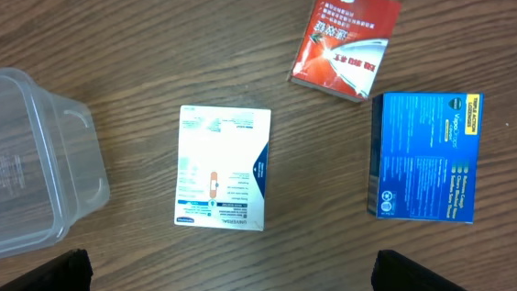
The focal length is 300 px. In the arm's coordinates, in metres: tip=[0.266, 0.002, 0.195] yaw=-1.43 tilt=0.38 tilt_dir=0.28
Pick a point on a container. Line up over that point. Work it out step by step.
Container: pixel (23, 181)
Spot straight below the gripper: (238, 186)
Offset right in the picture ≈ -0.235 m
Offset up in the picture ≈ -0.003 m
Picture right, in the arm's axes = (cos(yaw), sin(yaw)) = (cos(-1.43), sin(-1.43)) = (0.140, -0.990)
Picture up, in the arm's axes = (-sin(yaw), cos(yaw)) = (0.990, 0.140)
Move = offset right · picture right + offset up · picture up = -0.235 · (0.140, -0.990) + (-0.003) · (0.990, 0.140) = (-0.036, 0.232) m
New position = tip + move = (0.266, 0.002) + (-0.036, 0.232) = (0.230, 0.234) m
Length of the move = √((-0.036)² + 0.232²) = 0.235 m
Already lined up (within 0.02 m)? 0.235 ≥ 0.02, so no
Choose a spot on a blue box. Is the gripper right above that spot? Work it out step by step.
Blue box: pixel (426, 123)
Spot straight below the gripper: (238, 186)
Offset right in the picture ≈ 0.162 m
Offset up in the picture ≈ 0.056 m
Picture right, in the arm's axes = (cos(yaw), sin(yaw)) = (cos(-1.43), sin(-1.43)) = (0.140, -0.990)
Picture up, in the arm's axes = (-sin(yaw), cos(yaw)) = (0.990, 0.140)
Move = offset right · picture right + offset up · picture up = 0.162 · (0.140, -0.990) + 0.056 · (0.990, 0.140) = (0.078, -0.153) m
New position = tip + move = (0.266, 0.002) + (0.078, -0.153) = (0.344, -0.151) m
Length of the move = √(0.078² + (-0.153)²) = 0.172 m
Lined up (within 0.02 m)? 0.172 ≥ 0.02, so no
